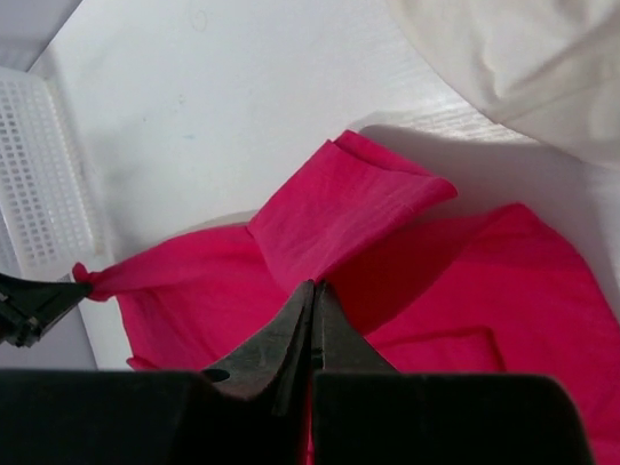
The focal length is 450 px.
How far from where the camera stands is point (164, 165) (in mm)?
464

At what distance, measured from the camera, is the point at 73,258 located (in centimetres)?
66.9

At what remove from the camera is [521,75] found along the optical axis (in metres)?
0.187

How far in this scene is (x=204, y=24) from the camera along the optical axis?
0.356 m

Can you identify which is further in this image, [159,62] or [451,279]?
[159,62]

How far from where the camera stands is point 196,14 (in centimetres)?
36.0

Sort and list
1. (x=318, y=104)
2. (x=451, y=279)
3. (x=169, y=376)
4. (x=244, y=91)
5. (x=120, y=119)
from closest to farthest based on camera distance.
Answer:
(x=169, y=376) → (x=451, y=279) → (x=318, y=104) → (x=244, y=91) → (x=120, y=119)

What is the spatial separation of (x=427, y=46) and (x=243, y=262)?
242mm

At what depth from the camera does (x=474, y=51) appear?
0.199m

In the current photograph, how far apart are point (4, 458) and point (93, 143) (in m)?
0.634

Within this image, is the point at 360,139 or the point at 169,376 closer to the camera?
the point at 169,376

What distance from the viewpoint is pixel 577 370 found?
0.669 feet

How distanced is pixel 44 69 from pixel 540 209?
698 millimetres

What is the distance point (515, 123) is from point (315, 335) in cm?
15.4

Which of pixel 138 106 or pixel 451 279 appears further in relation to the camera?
pixel 138 106

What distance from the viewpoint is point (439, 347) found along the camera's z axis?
0.838 feet

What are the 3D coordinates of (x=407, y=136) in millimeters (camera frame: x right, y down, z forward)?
(54, -53, 245)

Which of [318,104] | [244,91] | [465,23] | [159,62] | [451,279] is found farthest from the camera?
[159,62]

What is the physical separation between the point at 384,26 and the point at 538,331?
17.6 centimetres

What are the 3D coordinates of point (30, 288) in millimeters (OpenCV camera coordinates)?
(-333, 67, 549)

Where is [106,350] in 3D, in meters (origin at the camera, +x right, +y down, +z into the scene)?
(-0.360, 0.209, 0.813)

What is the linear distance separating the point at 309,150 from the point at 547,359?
0.189m

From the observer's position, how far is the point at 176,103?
1.364 ft
